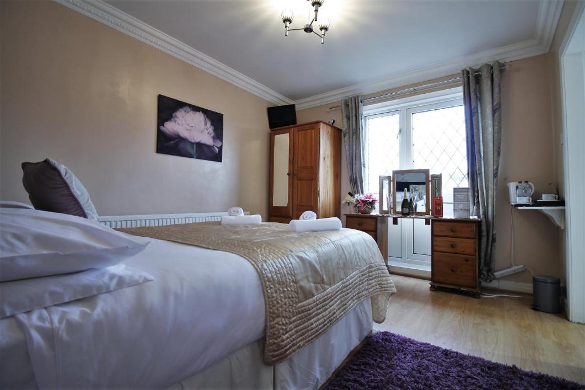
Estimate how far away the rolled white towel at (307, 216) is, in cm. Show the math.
Endpoints: (299, 216), (316, 216)
Physical span ≈ 12.6 cm
Apparent span = 316 - 299 = 17 px
Focal length ≈ 270 px
Depth = focal length × physical span / apparent span = 270 × 12.6 / 17 = 200.1 cm
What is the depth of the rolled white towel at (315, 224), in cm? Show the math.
Endpoints: (288, 226), (341, 223)
Physical span ≈ 33.0 cm
Apparent span = √((341 - 288)² + (226 - 223)²) = 53 px
Depth = focal length × physical span / apparent span = 270 × 33.0 / 53 = 168.1 cm
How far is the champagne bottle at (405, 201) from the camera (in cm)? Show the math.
Endpoints: (405, 188), (405, 215)
Physical span ≈ 34.3 cm
Apparent span = 215 - 188 = 27 px
Depth = focal length × physical span / apparent span = 270 × 34.3 / 27 = 343.0 cm
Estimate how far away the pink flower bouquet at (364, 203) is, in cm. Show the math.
Endpoints: (354, 202), (378, 202)
Physical span ≈ 30.6 cm
Apparent span = 378 - 354 = 24 px
Depth = focal length × physical span / apparent span = 270 × 30.6 / 24 = 344.2 cm
